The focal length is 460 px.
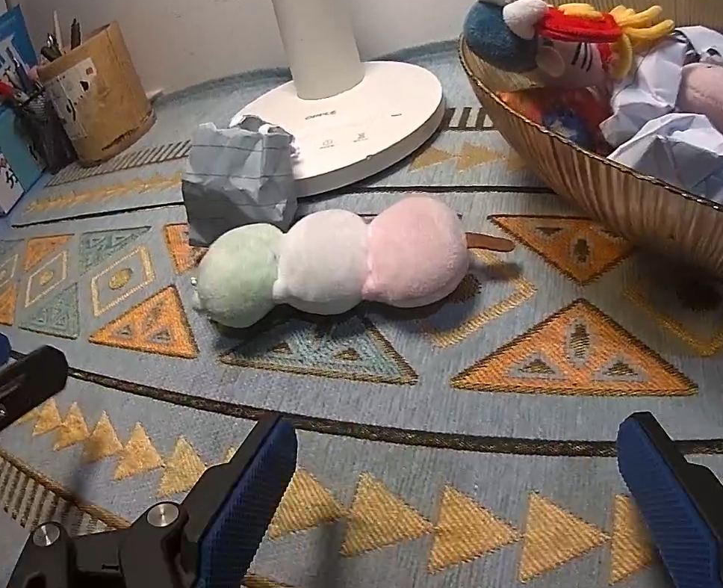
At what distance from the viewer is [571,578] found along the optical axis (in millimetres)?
102

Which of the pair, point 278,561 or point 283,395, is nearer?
point 278,561

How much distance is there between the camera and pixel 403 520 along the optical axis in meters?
0.129

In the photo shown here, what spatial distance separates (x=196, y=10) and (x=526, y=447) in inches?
17.00

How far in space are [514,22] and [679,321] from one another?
0.131 meters

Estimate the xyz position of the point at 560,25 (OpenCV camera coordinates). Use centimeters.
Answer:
(6.9, -10.1, 13.8)

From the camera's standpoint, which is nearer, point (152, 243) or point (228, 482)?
point (228, 482)

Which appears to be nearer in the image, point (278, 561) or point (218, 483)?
point (218, 483)

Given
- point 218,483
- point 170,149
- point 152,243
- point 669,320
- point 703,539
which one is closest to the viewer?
point 703,539

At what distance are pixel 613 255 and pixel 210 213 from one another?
0.186 meters

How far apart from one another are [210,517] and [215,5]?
0.412 m

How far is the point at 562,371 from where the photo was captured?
146mm

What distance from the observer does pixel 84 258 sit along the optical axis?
0.287m

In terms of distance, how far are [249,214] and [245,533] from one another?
15.3cm

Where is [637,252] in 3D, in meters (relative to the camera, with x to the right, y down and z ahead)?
(0.116, -0.018, 0.169)

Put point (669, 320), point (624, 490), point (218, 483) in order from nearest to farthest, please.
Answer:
1. point (218, 483)
2. point (624, 490)
3. point (669, 320)

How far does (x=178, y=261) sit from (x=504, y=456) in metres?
0.200

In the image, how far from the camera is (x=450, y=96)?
290 mm

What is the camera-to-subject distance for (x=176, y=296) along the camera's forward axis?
22.8 centimetres

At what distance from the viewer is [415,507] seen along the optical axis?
0.431ft

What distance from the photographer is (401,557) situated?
0.400 ft

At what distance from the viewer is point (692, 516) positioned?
61mm

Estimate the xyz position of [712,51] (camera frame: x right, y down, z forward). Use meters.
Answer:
(0.179, -0.133, 0.166)
